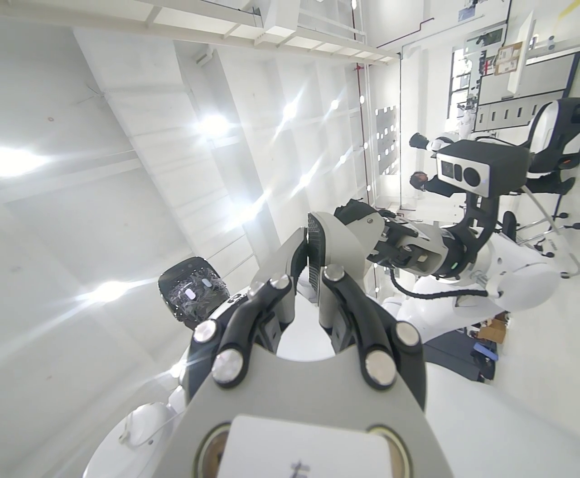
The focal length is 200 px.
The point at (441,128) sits 5.97 m from the camera.
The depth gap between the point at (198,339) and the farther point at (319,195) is 5.97 m.
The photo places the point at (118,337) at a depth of 3.34 m.
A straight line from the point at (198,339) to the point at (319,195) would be 6.04 m long.
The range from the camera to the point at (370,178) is 7.45 m.
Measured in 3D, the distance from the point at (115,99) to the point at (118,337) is 3.71 m.
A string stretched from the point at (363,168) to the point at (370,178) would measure 0.50 m.
